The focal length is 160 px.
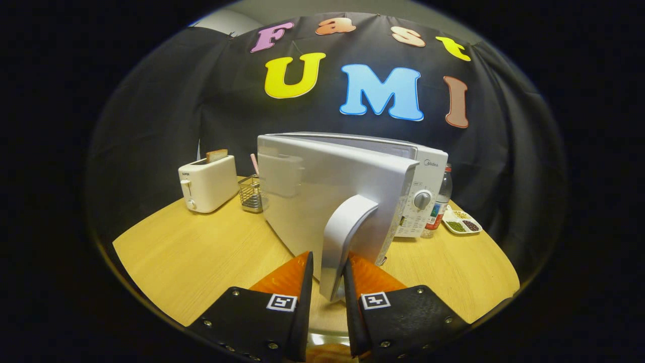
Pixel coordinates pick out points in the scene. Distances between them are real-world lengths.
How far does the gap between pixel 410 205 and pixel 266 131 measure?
0.70 m

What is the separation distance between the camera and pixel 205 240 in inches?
11.74

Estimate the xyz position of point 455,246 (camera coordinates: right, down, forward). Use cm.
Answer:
(32.5, 16.8, 29.6)

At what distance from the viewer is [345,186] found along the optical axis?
0.13 metres

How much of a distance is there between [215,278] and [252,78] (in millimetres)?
961

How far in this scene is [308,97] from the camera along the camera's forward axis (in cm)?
62.5

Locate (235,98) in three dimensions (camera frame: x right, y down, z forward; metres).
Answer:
(-0.492, -0.552, 0.653)

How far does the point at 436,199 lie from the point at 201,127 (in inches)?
45.71

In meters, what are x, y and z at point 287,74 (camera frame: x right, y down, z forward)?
(-0.188, -0.626, 0.593)

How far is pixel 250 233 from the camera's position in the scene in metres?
0.36

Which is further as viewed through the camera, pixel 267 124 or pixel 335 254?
pixel 267 124

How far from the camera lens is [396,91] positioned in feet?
1.74

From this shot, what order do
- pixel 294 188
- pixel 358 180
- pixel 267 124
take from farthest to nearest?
pixel 267 124 > pixel 294 188 > pixel 358 180

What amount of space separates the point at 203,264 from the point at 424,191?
48.0 cm

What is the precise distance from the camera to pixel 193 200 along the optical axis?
1.247ft

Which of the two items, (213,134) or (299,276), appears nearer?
(299,276)

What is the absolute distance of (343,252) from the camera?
4.17 inches

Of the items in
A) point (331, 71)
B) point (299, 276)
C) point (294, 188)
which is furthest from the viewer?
point (331, 71)

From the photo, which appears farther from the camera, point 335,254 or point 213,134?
point 213,134

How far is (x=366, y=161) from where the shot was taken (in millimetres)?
115

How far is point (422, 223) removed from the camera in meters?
0.32

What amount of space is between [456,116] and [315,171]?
0.74m

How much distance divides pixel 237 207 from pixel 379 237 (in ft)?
1.60
